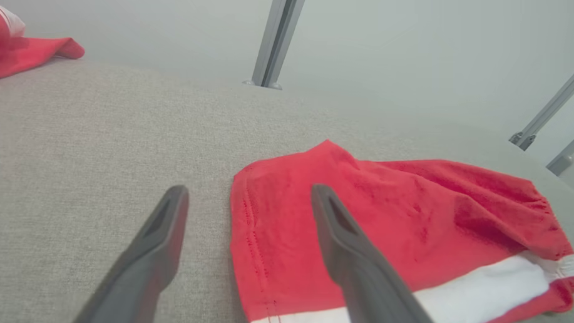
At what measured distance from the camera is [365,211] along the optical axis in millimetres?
237

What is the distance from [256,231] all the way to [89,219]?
0.351ft

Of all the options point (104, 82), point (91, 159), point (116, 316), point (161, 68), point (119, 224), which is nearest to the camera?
point (116, 316)

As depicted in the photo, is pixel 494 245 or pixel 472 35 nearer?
pixel 494 245

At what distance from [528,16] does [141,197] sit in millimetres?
1034

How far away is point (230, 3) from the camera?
623 mm

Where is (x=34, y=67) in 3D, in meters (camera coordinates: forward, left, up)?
(0.302, 0.274, 0.102)

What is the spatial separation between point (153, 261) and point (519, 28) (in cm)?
107.2

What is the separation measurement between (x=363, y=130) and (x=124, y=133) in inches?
11.48

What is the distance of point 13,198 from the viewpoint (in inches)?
7.01

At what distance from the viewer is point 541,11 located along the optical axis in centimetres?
82.5

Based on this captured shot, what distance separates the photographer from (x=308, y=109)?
1.383 ft

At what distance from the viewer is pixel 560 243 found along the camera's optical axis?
265mm

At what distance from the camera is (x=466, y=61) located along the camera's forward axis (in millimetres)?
880

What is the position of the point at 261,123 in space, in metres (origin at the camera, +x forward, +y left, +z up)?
(0.343, 0.029, 0.041)

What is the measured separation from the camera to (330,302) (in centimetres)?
17.6

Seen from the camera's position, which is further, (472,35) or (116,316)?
(472,35)

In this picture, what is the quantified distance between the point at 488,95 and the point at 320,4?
62.7 cm

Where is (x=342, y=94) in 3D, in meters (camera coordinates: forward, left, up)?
(0.860, -0.148, 0.181)

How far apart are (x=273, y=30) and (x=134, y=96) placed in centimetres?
46.1

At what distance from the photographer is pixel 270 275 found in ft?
0.556

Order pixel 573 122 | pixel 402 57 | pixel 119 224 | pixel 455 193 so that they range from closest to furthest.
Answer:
pixel 119 224, pixel 455 193, pixel 402 57, pixel 573 122
